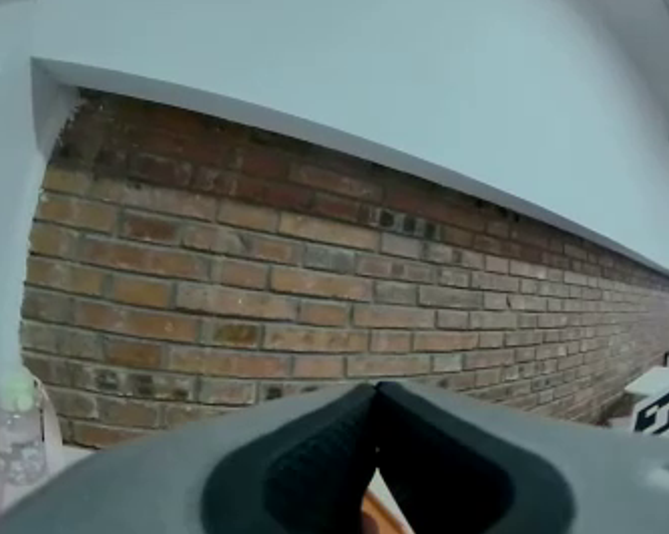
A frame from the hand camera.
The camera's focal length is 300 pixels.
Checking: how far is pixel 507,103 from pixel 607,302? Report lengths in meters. ~1.219 m
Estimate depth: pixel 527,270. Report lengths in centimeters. ~91.0 cm
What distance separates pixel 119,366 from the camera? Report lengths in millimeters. ~510 mm
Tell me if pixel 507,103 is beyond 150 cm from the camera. nope
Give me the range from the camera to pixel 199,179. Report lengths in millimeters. ~567 mm
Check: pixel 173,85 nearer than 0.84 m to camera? yep
